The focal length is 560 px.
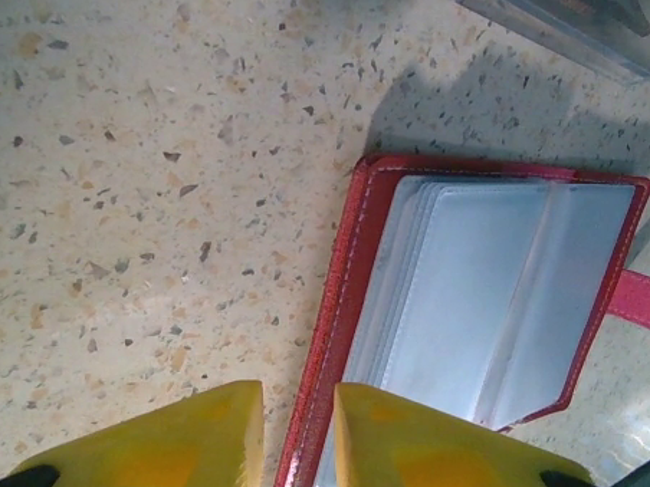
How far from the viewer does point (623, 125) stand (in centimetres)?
20.7

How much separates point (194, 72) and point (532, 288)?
13.8 cm

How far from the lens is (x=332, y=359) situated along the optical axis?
139mm

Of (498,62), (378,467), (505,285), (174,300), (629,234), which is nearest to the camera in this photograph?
(378,467)

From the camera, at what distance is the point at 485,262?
0.514 ft

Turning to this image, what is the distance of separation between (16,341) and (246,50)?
0.065 meters

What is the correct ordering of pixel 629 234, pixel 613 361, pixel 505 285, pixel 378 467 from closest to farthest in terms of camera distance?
pixel 378 467
pixel 505 285
pixel 629 234
pixel 613 361

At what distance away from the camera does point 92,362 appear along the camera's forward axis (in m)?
0.105

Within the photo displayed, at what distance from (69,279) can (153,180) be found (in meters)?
0.023

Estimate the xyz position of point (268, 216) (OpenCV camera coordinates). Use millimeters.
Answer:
(-12, -6, 118)

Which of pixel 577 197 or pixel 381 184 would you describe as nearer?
pixel 381 184

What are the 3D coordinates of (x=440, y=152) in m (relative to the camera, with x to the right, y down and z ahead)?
(0.030, -0.024, 0.147)

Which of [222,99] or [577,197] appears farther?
[577,197]

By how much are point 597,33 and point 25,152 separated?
5.90 inches

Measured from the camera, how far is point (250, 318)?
0.417 feet

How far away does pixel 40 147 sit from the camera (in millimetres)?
84

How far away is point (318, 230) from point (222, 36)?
5.0 cm

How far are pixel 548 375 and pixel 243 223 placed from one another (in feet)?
0.531

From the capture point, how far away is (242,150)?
10.8 centimetres

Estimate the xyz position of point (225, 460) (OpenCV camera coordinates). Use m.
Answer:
(-0.012, 0.025, 0.066)

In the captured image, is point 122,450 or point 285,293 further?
point 285,293

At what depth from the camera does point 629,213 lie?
8.65 inches

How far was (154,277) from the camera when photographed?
0.350 ft
